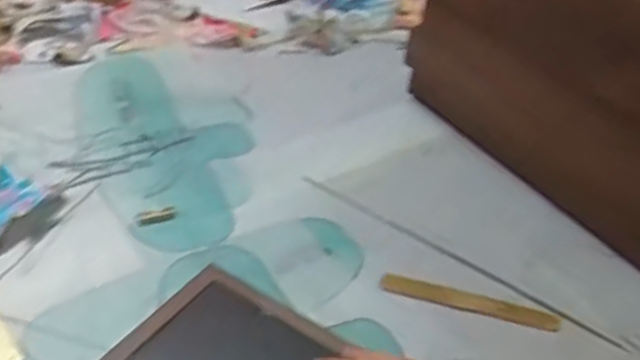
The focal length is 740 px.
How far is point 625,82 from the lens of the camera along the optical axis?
57.8 cm

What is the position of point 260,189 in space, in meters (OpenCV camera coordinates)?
(-0.057, 0.009, 0.701)

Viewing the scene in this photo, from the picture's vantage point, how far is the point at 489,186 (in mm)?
742

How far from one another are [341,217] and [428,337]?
0.509ft

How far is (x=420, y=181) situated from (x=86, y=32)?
18.43 inches

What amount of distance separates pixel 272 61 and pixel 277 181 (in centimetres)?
22.9

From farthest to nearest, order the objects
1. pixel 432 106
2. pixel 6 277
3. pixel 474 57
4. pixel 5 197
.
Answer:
pixel 432 106 > pixel 474 57 > pixel 5 197 > pixel 6 277

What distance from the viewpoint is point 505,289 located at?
630mm

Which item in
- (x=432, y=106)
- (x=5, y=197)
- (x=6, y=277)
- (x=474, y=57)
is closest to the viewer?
(x=6, y=277)

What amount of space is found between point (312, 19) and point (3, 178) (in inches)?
18.59

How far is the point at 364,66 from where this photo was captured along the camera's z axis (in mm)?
891

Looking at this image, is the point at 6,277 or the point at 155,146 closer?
the point at 6,277

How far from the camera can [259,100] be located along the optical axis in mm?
816

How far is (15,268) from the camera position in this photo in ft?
1.917

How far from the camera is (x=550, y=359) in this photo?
57.5 cm

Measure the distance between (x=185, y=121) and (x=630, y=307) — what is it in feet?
1.509

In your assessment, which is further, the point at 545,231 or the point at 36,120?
the point at 36,120

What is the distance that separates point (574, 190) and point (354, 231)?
220mm

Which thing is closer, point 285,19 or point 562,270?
point 562,270

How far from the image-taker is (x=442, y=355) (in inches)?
22.14

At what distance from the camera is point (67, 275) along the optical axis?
592mm

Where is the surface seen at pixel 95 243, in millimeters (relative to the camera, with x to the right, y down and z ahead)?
(-192, 54, 616)

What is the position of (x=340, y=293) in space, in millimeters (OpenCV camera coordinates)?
(17, 95, 614)
